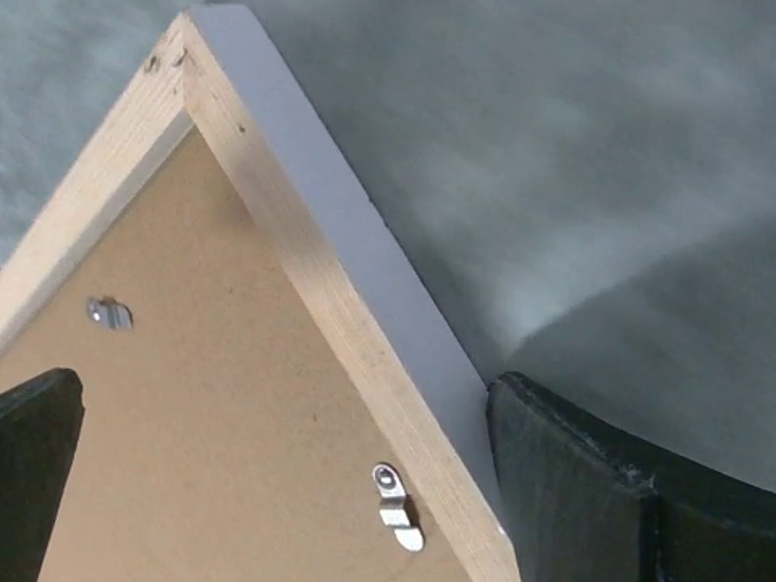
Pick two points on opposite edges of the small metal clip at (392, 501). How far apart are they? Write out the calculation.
Actual span ~ 2.4 cm
Edges: (377, 464), (412, 551)
Span in the image = sqrt((412 - 377)**2 + (551 - 464)**2) = 94 px
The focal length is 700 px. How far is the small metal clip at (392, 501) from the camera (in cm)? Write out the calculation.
Distance = focal length * actual span / span in the image = 700 * 2.4 / 94 = 17.9 cm
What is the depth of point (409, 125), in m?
0.147
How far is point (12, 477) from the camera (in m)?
0.116
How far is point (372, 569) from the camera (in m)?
0.189
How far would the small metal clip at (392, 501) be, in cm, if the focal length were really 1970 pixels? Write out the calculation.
Distance = focal length * actual span / span in the image = 1970 * 2.4 / 94 = 50.3 cm
